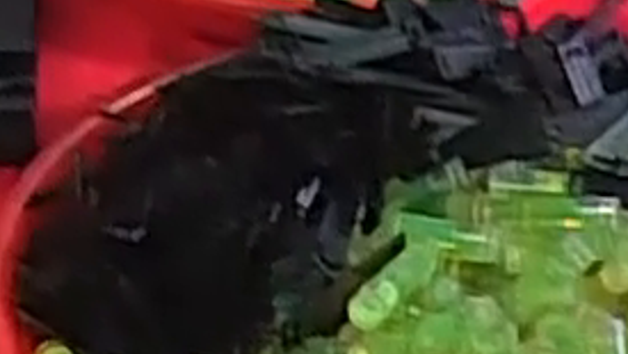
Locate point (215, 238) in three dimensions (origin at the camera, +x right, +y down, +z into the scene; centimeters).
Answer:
(-2.6, 1.6, 41.3)

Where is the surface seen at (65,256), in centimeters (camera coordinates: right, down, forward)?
(-6.6, 2.1, 42.5)

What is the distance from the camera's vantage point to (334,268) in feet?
1.351

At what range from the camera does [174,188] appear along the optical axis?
42.9 cm

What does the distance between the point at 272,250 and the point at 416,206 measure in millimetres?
46

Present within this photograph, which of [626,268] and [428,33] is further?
[428,33]

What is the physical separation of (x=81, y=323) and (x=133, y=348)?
0.017 metres

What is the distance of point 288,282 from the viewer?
0.408 m

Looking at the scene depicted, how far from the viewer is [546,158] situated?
0.444 metres

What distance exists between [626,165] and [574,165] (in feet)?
0.049

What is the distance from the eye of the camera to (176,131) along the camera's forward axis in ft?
1.467

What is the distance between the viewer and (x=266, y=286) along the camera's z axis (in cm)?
40.7

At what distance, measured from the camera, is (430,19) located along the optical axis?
48.8 centimetres

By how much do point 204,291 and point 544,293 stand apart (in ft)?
0.295

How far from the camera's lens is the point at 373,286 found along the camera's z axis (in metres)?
0.399

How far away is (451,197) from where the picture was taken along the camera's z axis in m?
0.437

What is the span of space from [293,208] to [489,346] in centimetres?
6.6

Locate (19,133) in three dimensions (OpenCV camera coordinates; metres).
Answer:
(-0.094, -0.014, 0.511)

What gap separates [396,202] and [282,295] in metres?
0.047
